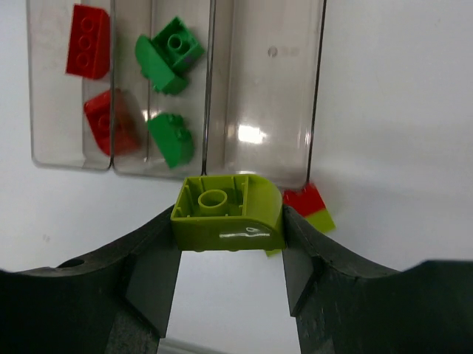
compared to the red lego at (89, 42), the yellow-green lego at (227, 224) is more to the right in this shot.
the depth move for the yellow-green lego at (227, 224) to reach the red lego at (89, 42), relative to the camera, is farther
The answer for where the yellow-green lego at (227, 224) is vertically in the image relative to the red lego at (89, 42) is down.
